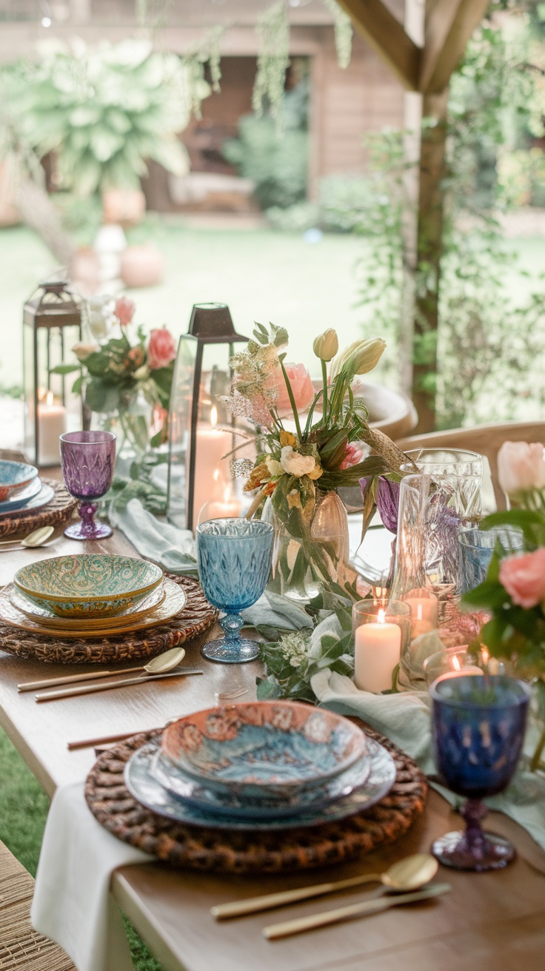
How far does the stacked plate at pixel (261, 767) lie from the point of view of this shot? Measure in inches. approx. 68.3 inches
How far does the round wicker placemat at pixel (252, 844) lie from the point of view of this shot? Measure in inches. approx. 65.0 inches
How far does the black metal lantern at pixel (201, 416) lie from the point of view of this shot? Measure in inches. approx. 108.5 inches
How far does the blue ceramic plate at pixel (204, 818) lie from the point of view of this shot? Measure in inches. approx. 65.7 inches
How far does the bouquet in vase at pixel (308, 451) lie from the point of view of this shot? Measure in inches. approx. 89.4 inches
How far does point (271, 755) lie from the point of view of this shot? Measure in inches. approx. 69.3 inches
